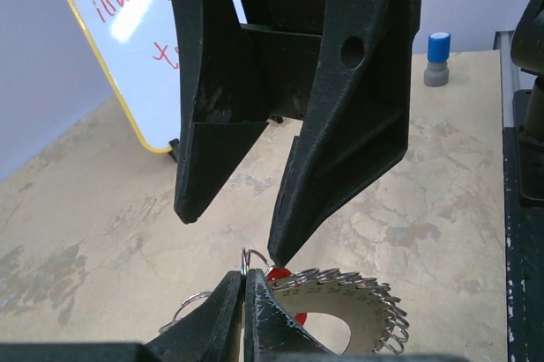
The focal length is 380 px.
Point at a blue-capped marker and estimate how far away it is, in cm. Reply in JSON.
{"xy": [437, 53], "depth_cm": 49.9}
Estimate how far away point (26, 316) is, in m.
0.375
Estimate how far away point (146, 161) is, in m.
0.550
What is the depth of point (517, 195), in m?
0.346
